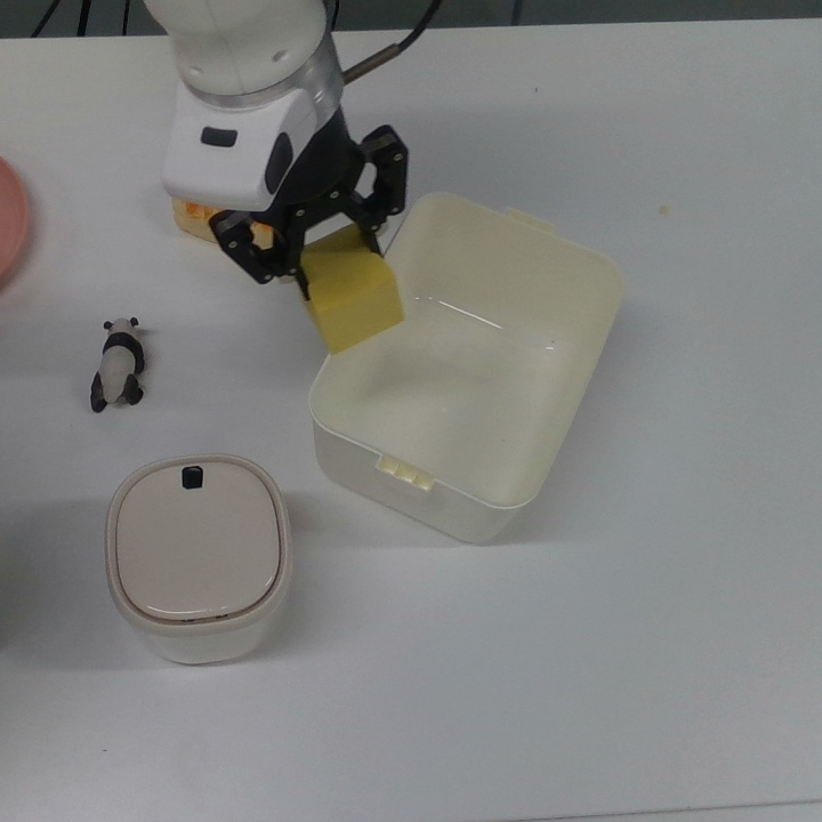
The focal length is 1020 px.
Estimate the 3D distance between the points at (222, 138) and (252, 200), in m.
0.038
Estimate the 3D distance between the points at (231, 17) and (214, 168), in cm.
8.1
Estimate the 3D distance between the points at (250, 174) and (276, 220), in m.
0.128
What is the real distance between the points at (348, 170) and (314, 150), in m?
0.066
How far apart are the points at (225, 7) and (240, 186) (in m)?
0.091
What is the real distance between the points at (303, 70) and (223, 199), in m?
0.080
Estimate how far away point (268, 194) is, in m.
0.556
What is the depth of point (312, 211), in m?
0.675
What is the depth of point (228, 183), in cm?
54.5
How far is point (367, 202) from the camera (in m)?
0.713
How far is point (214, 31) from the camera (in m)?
0.504
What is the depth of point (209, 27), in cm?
50.2
